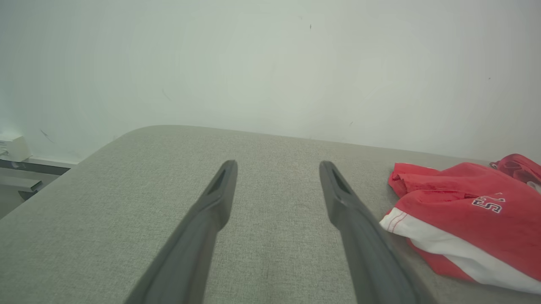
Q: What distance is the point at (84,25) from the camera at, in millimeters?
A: I'd estimate 527 millimeters.
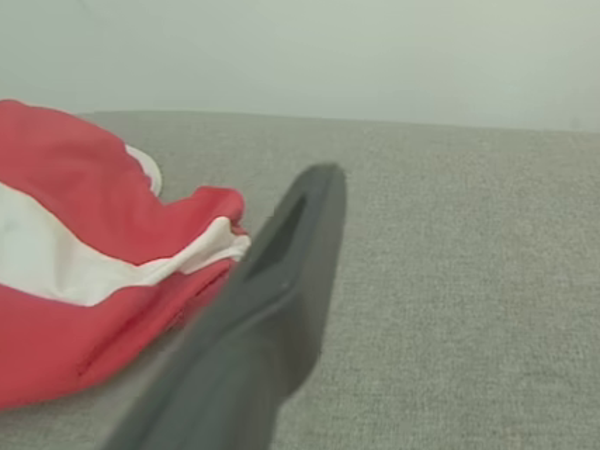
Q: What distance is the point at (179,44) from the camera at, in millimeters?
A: I'd estimate 666 millimeters.
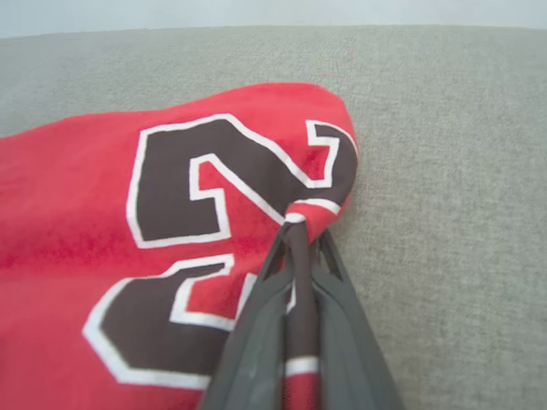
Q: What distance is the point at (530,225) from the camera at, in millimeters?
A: I'd estimate 109 millimeters.
